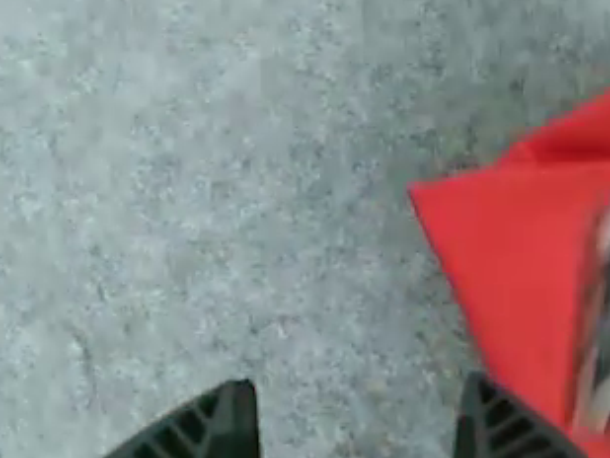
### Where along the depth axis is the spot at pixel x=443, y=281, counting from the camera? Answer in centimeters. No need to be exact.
About 33 centimeters

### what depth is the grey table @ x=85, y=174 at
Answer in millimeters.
About 367 millimeters

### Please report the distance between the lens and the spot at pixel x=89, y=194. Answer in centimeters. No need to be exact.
About 36 centimeters

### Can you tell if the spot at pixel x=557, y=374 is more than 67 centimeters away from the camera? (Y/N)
N

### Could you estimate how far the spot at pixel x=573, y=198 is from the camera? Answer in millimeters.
About 291 millimeters

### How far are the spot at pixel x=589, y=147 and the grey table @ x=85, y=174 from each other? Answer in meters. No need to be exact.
About 0.20 meters

